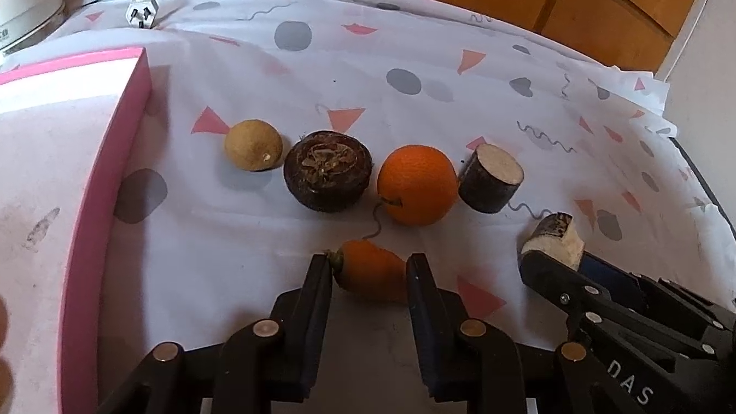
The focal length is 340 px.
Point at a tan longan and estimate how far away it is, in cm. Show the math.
Pixel: (253, 145)
Edges: (242, 170), (268, 123)
Span in the image = √((268 - 242)² + (170 - 123)²) = 54 px
Physical span ≈ 2.6 cm
Depth = focal length × physical span / span in the image = 340 × 2.6 / 54 = 16.4 cm
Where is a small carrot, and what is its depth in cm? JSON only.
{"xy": [372, 271], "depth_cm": 11.9}
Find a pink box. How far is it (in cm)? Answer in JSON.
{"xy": [96, 188], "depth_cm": 9.9}
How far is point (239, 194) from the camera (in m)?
0.149
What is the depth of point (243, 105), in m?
0.194
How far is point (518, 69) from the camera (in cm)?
30.9
